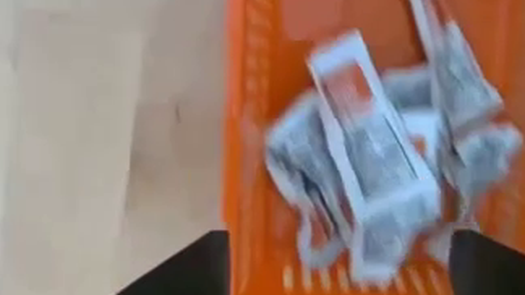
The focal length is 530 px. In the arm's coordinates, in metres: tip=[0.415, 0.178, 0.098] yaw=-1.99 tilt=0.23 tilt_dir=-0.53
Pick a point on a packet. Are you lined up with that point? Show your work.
Packet: at (391, 190)
Spot straight below the gripper: (312, 181)
Offset right in the picture ≈ 0.028 m
Offset up in the picture ≈ -0.002 m
Picture right, in the arm's axes = (cos(yaw), sin(yaw)) = (cos(-1.99), sin(-1.99)) = (-0.407, -0.913)
Picture up, in the arm's axes = (-sin(yaw), cos(yaw)) = (0.913, -0.407)
Move = offset right · picture right + offset up · picture up = 0.028 · (-0.407, -0.913) + (-0.002) · (0.913, -0.407) = (-0.013, -0.025) m
New position = tip + move = (0.415, 0.178) + (-0.013, -0.025) = (0.402, 0.153) m
Distance to move = √((-0.013)² + (-0.025)²) = 0.028 m
Lined up (within 0.02 m)? 0.028 ≥ 0.02, so no
